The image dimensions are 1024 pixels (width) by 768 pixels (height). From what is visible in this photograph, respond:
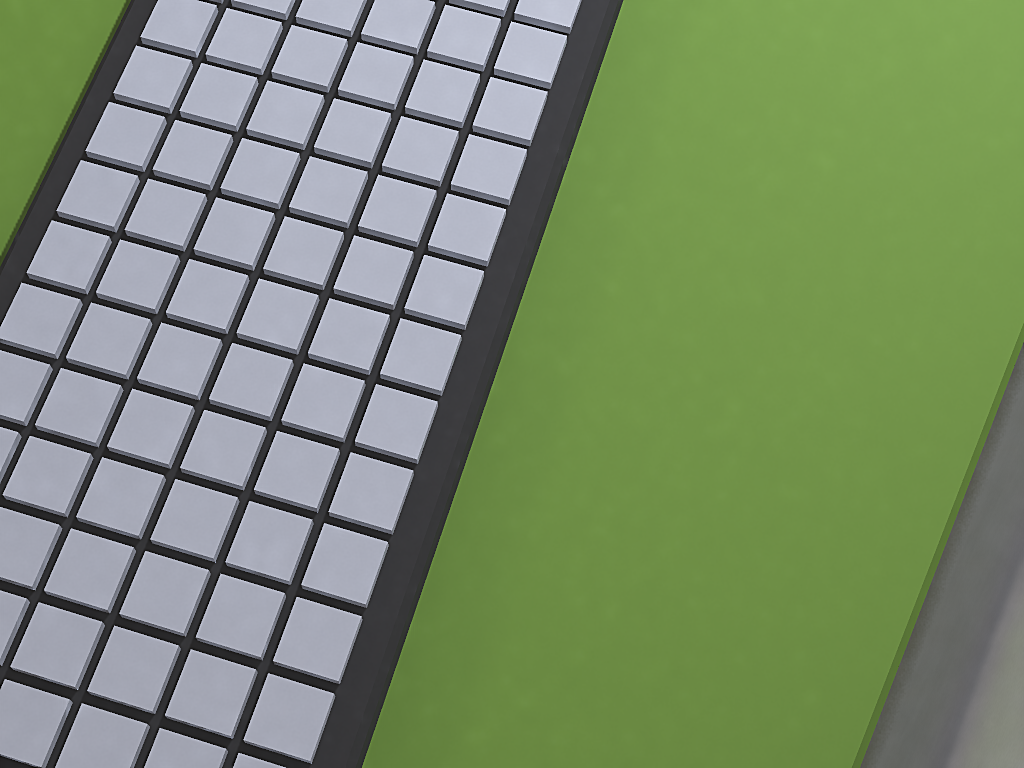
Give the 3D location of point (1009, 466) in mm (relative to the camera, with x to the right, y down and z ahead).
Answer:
(157, 26, 521)

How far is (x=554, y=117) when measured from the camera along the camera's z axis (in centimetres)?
44.3

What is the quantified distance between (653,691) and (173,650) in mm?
113

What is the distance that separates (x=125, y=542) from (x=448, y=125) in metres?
0.140

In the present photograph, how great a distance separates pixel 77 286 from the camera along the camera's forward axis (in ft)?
1.371

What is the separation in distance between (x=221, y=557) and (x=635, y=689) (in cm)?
10.4

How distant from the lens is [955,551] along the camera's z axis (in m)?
0.563

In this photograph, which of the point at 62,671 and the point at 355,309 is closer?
the point at 62,671

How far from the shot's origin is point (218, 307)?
16.36 inches

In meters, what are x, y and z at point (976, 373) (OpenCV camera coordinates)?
(0.121, -0.003, 0.429)

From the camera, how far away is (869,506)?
1.356 ft

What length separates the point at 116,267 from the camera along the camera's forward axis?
0.420m

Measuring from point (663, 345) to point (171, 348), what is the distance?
0.126 m

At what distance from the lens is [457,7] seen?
45.7 cm

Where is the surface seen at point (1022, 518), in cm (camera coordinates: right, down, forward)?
(13.9, 3.7, 45.0)

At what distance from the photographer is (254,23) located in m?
0.451

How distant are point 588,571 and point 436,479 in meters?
0.044

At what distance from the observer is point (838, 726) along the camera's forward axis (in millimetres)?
391

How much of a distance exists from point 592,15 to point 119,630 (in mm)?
209
